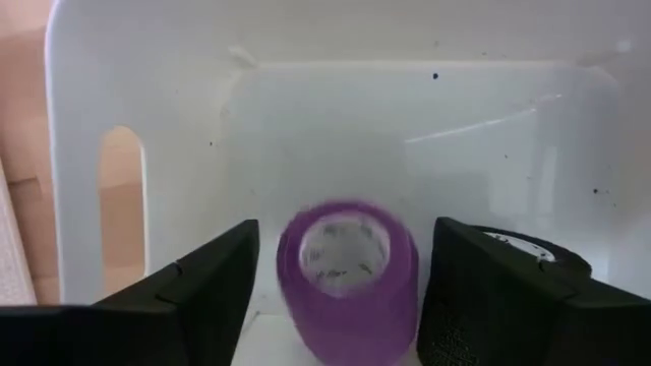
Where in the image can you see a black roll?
[534,255]

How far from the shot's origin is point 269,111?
15.8cm

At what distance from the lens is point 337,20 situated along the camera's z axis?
147mm

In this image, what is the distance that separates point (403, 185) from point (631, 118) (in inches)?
3.77

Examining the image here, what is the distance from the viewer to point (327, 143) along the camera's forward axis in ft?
0.512

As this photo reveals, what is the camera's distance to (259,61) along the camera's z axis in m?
0.155

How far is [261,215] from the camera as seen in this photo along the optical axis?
16.3 cm

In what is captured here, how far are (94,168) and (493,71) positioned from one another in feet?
0.510

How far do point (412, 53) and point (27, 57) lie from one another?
19.9 centimetres

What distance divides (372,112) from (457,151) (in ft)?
0.136

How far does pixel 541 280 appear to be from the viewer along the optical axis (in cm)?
6.6

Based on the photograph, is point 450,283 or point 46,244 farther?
point 46,244

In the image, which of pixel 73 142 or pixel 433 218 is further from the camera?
pixel 433 218

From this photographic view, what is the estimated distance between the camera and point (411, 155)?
0.495 feet

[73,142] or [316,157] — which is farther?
[316,157]

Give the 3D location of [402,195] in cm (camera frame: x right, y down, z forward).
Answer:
(3.6, 0.6, 15.3)

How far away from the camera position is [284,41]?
152mm

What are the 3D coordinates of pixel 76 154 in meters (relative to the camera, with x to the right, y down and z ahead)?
(-0.070, -0.008, 0.093)

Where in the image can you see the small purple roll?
(348, 266)
